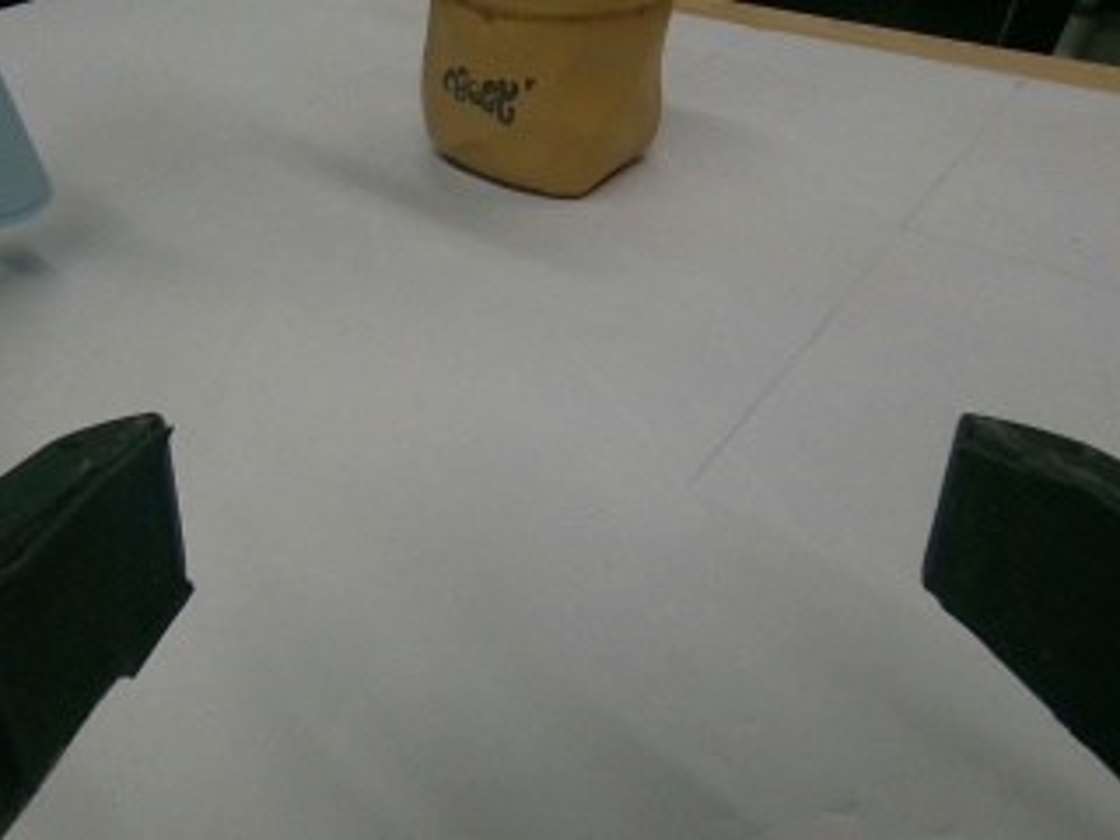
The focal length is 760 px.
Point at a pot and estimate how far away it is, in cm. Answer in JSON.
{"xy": [544, 89], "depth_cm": 23.3}
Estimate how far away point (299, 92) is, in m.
0.34
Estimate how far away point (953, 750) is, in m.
0.12
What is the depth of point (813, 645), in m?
0.14
